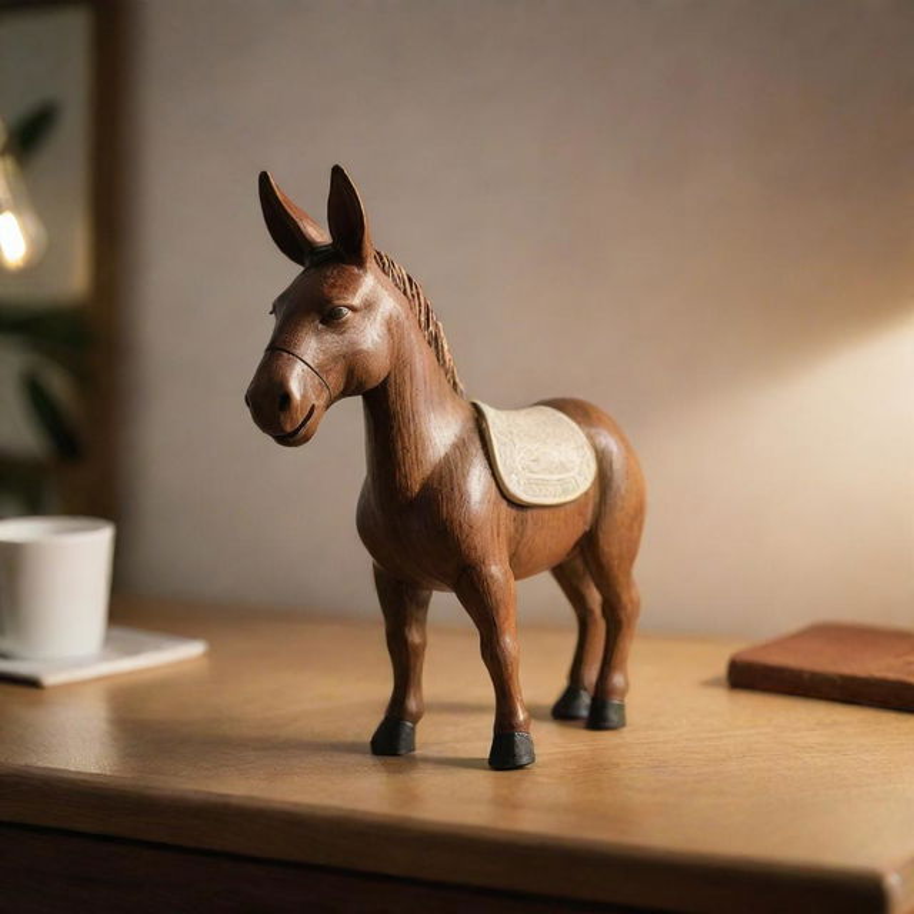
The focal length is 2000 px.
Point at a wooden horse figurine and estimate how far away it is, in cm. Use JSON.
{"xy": [447, 479], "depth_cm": 98.1}
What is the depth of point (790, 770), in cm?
99.0
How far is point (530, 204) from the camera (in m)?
1.377
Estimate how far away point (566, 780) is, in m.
0.969
